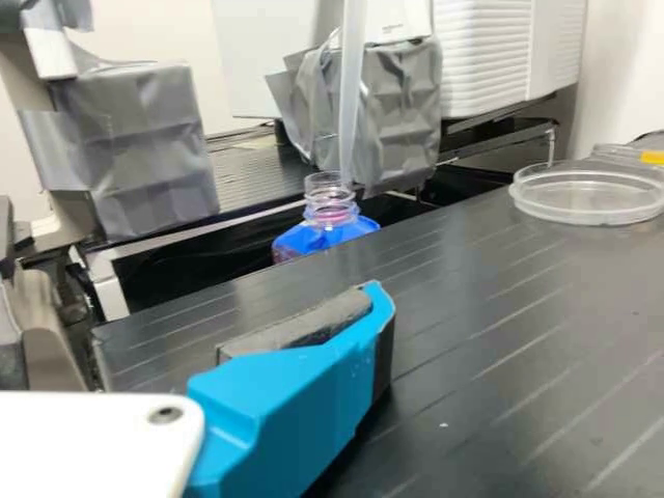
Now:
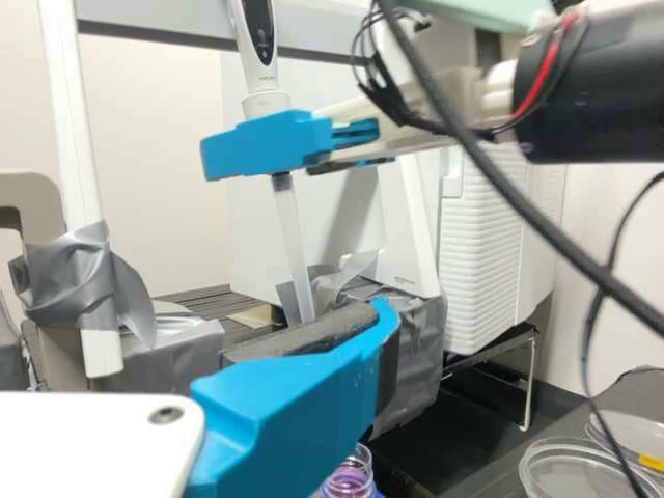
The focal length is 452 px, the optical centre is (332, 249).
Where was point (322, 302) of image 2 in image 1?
[308, 75]
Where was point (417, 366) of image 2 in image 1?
[410, 125]
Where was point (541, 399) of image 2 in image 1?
hidden
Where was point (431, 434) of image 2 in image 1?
hidden
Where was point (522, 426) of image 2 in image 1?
hidden
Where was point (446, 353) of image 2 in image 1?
[445, 121]
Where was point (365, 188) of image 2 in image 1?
out of view
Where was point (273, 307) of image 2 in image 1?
[275, 128]
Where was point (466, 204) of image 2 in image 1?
out of view
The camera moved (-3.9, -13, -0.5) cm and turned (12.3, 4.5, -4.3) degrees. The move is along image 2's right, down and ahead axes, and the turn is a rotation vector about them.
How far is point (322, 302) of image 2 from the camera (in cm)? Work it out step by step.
Match in image 1: (308, 75)
Lens distortion: small
Without the rotation = (308, 75) rotated by (-12.3, -4.5, 4.3) degrees = (283, 176)
Disparity in y = 176 - 302 = -126 px
Pixels from centre = 176 - 249 = -73 px
Depth = (focal length × move down - pixels from centre × move ahead) / disparity = (452 × (-13) - (-73) × (-0.5)) / (-126) = (-5876 - 36.5) / (-126) = -5912.5 / (-126) = 46.9 cm
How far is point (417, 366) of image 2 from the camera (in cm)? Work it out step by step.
Match in image 1: (410, 125)
Lens distortion: small
Without the rotation = (410, 125) rotated by (-12.3, -4.5, 4.3) degrees = (377, 230)
Disparity in y = 230 - 366 = -136 px
Pixels from centre = 230 - 249 = -19 px
Depth = (focal length × move down - pixels from centre × move ahead) / disparity = (452 × (-13) - (-19) × (-0.5)) / (-136) = (-5876 - 9.5) / (-136) = -5885.5 / (-136) = 43.3 cm
